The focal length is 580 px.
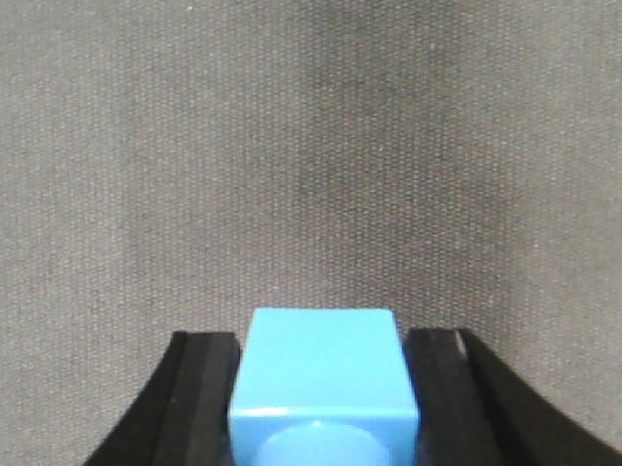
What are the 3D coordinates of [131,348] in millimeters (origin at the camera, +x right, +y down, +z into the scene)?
(-64, 41, 210)

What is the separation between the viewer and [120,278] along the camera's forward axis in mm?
207

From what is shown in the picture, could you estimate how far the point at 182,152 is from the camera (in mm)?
200

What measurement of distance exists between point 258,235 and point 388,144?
0.181 ft

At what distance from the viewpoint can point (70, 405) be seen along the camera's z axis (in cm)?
21.3

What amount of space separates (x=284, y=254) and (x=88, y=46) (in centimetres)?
9.6

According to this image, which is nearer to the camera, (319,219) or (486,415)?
(486,415)

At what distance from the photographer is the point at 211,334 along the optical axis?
0.105 meters

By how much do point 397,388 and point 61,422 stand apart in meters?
0.167

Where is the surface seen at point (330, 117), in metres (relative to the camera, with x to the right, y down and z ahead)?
(0.007, -0.039, 0.196)

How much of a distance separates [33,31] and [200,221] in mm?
84

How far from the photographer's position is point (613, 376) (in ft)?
0.654

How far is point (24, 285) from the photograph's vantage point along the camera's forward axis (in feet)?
0.682

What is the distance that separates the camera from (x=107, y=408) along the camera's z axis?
0.213m

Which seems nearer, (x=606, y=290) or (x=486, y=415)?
(x=486, y=415)

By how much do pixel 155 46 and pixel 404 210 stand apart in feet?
0.330

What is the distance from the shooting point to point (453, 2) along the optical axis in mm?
188

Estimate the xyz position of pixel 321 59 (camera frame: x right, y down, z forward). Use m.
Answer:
(0.003, -0.058, 0.191)

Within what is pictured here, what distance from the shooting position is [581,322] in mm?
198

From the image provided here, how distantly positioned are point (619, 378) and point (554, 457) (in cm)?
15.0

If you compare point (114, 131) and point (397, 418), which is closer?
point (397, 418)
